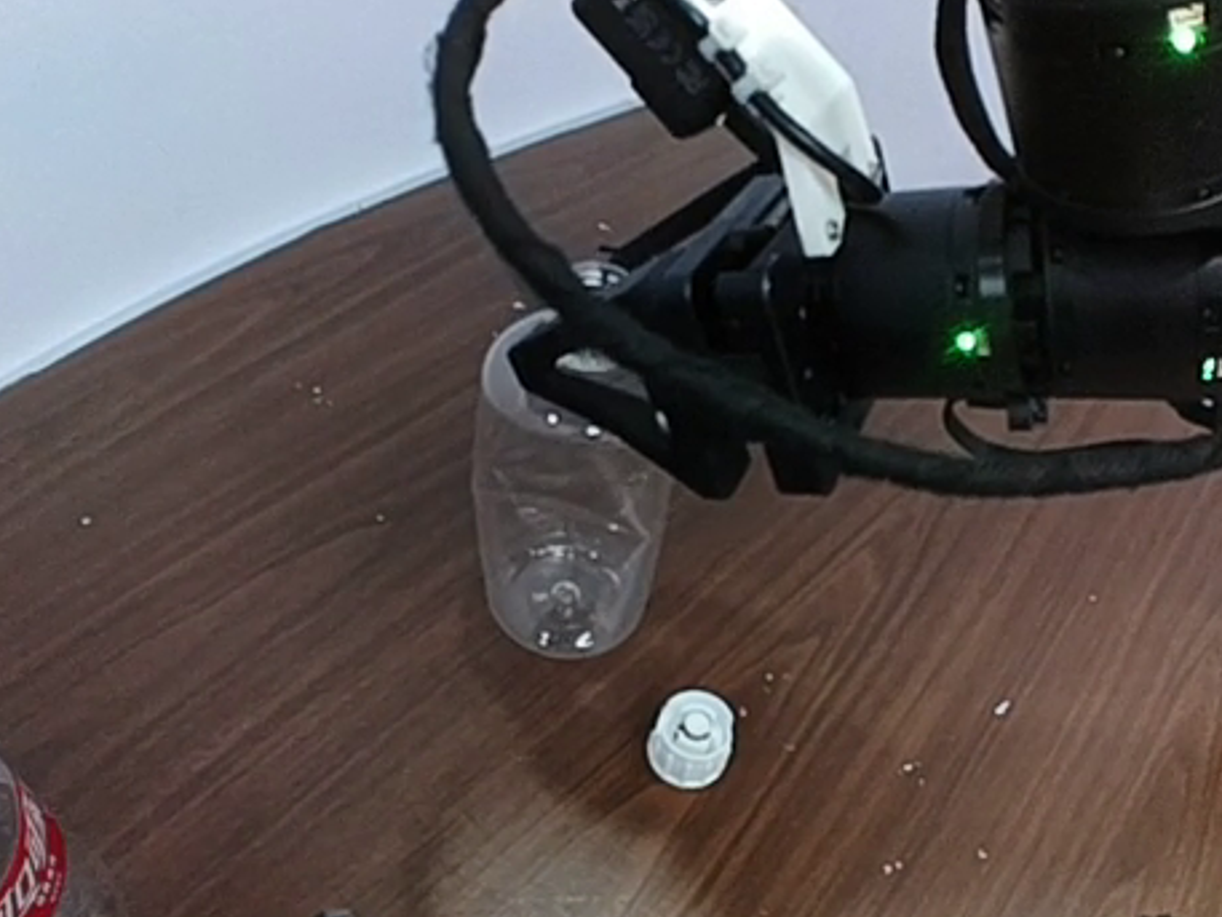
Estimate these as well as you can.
Is the width of the white cap above 7 centimeters? Return a boolean. Answer: false
Find the depth of the bottle near (x=4, y=894). Answer: 17.5 centimeters
